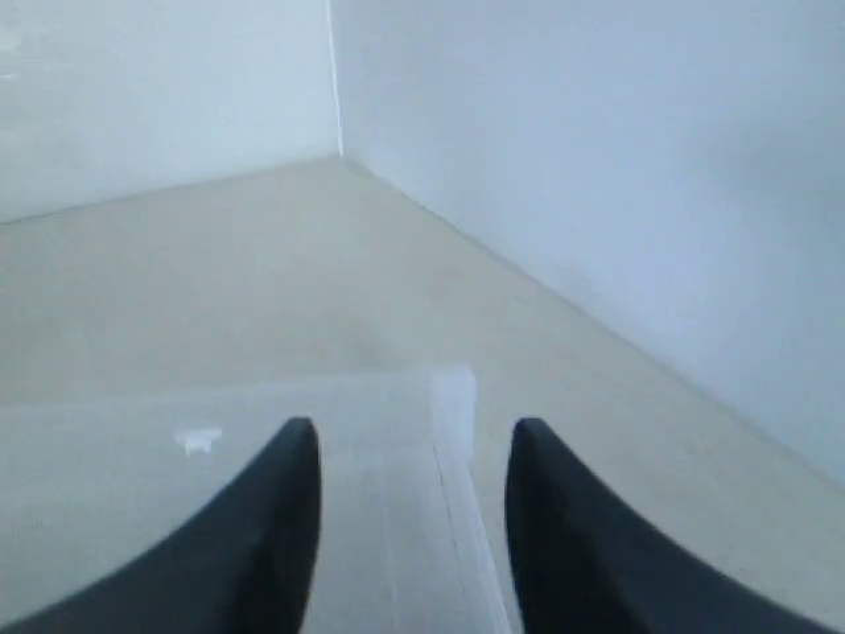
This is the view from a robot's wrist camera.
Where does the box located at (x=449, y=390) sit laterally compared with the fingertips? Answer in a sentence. My estimate is 0.023 meters right.
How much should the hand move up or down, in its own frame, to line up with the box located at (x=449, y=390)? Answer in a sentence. Move 0.143 meters down.
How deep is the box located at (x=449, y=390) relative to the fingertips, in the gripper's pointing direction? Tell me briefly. Estimated 0.284 meters.
